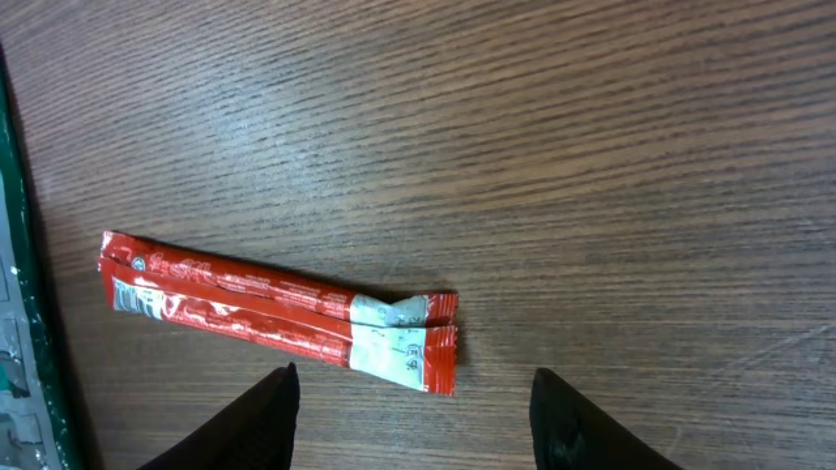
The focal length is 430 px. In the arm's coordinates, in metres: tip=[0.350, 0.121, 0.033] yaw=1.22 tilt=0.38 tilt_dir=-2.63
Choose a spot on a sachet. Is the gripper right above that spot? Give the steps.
Sachet: at (273, 313)
Going straight down, the gripper lands at: (452, 321)
Error right in the picture ~ -0.063 m
Error up in the picture ~ -0.004 m
Picture right, in the arm's axes = (cos(yaw), sin(yaw)) = (cos(1.22), sin(1.22)) = (0.344, 0.939)
Picture up, in the arm's axes = (-sin(yaw), cos(yaw)) = (-0.939, 0.344)
Move = error right * picture right + error up * picture up = -0.063 * (0.344, 0.939) + (-0.004) * (-0.939, 0.344) = (-0.018, -0.061) m
New position = tip + move = (0.350, 0.121) + (-0.018, -0.061) = (0.332, 0.060) m
Length of the move = sqrt((-0.018)**2 + (-0.061)**2) = 0.064 m
Lined up (within 0.02 m)? 0.064 >= 0.02, so no
